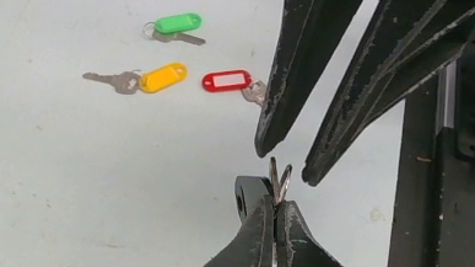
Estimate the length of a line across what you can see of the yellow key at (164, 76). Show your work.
Physical span ~ 4.7 cm
Edge pixels: (140, 86), (186, 68)
Apparent span = sqrt((186 - 140)**2 + (86 - 68)**2) = 49 px
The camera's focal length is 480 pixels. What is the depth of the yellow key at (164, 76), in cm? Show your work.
Depth = focal length * physical span / apparent span = 480 * 4.7 / 49 = 46.0 cm
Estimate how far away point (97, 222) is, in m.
0.388
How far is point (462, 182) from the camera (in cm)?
44.6
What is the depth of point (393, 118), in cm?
47.9
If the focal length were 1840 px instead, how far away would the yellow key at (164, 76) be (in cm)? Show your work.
Depth = focal length * physical span / apparent span = 1840 * 4.7 / 49 = 176.5 cm
